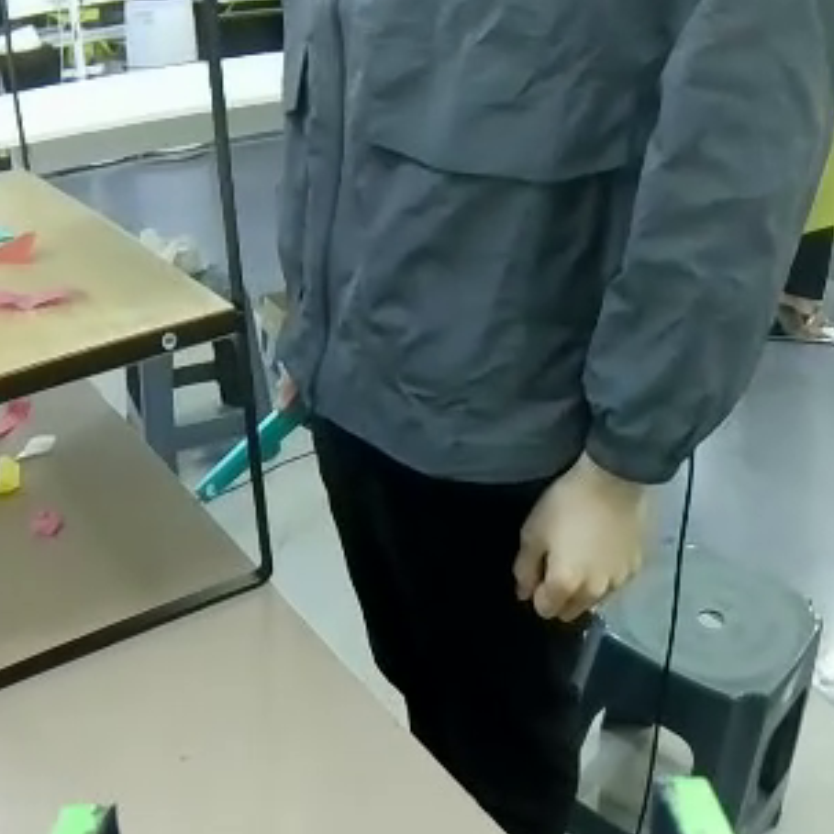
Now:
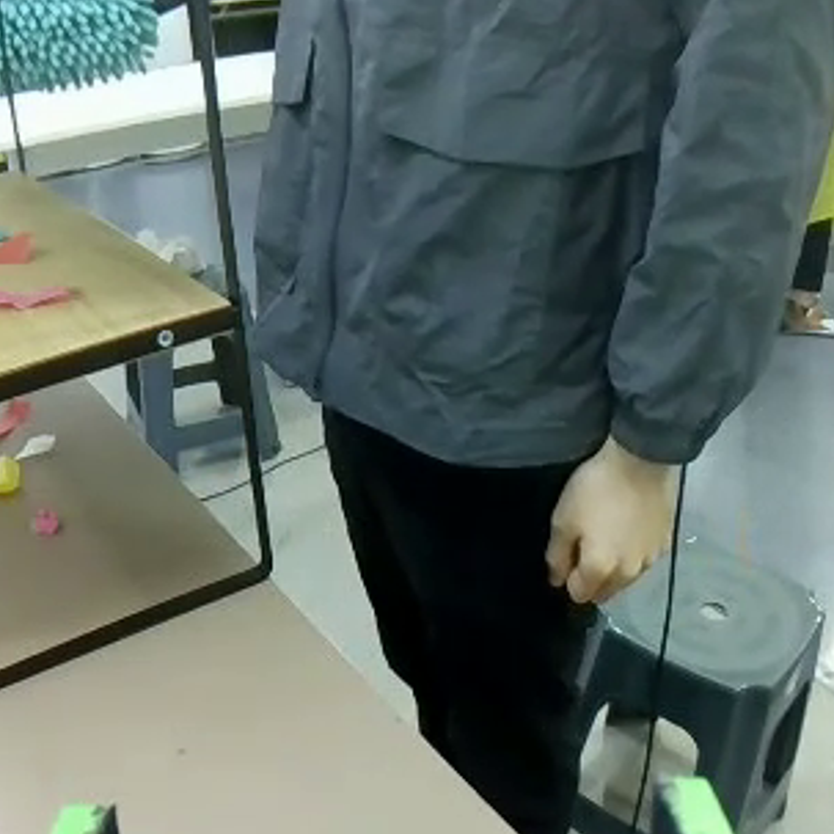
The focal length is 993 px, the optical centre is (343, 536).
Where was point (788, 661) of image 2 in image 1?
[785, 669]
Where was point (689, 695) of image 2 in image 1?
[685, 701]
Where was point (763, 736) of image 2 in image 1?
[759, 743]
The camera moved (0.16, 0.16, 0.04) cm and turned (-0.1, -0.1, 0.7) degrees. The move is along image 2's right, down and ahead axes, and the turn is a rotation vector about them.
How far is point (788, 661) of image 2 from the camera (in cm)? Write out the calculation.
Match in image 1: (785, 669)
Lens distortion: too large to triangulate
Depth by eye ≈ 110.3 cm
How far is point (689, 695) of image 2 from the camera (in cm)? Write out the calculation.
Match in image 1: (685, 701)
Lens distortion: too large to triangulate
Depth by eye ≈ 112.5 cm
